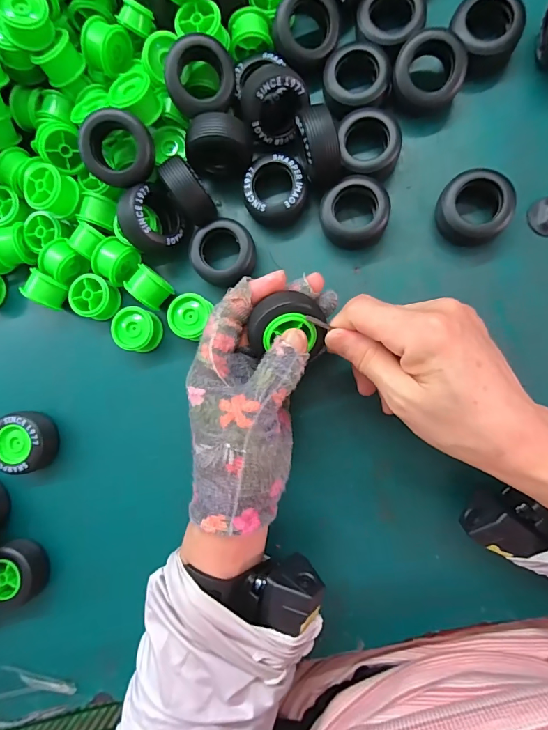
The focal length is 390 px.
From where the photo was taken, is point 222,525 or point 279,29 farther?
point 279,29

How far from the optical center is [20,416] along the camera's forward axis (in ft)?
1.023

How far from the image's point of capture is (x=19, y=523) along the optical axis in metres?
0.333

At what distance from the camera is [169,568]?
25.0 centimetres

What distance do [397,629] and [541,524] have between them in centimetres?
13.0

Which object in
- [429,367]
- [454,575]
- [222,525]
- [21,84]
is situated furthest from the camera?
[21,84]

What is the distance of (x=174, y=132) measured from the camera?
30.7 centimetres

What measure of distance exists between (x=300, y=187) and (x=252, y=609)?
0.287m

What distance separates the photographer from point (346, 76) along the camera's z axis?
313 mm

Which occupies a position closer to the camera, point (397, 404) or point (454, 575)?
point (397, 404)

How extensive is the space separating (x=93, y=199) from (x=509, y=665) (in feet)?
1.474

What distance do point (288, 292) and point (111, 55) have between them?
0.232 metres

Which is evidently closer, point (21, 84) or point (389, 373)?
point (389, 373)

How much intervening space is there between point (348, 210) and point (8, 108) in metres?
0.284

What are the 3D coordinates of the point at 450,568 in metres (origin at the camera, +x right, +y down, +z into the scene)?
(0.126, 0.146, 0.281)

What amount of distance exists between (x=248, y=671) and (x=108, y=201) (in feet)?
1.117

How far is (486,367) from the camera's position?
20.1cm

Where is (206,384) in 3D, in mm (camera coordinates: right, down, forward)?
(-41, 12, 240)

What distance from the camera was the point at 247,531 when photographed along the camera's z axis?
236 millimetres

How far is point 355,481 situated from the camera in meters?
0.295

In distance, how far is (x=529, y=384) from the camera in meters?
0.279

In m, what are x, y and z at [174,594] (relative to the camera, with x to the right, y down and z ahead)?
(-0.060, 0.139, 0.238)

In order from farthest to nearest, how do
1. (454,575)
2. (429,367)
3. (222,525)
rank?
1. (454,575)
2. (222,525)
3. (429,367)
